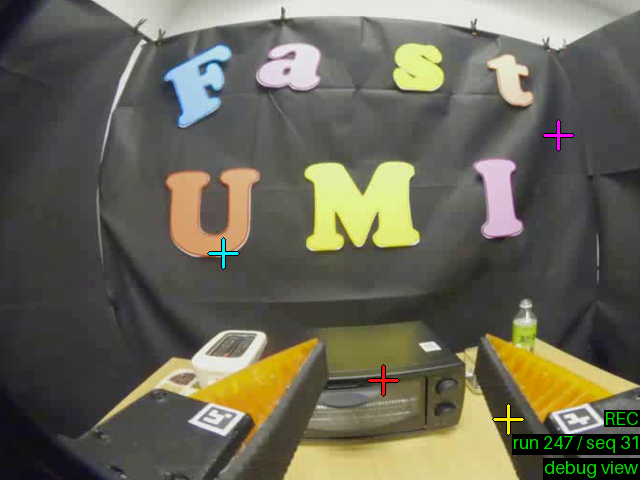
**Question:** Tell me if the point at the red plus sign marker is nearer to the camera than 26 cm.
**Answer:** No.

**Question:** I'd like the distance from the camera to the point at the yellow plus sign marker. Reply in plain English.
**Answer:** 7.5 cm or so.

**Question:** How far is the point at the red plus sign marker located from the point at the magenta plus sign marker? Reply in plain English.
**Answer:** Around 114.0 cm, point to point.

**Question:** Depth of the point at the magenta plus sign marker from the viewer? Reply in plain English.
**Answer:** It's 83.8 cm away.

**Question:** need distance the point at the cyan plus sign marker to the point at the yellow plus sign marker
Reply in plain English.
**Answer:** Roughly 88.9 cm in a straight line.

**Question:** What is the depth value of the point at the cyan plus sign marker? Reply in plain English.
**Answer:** It's about 89.2 cm away.

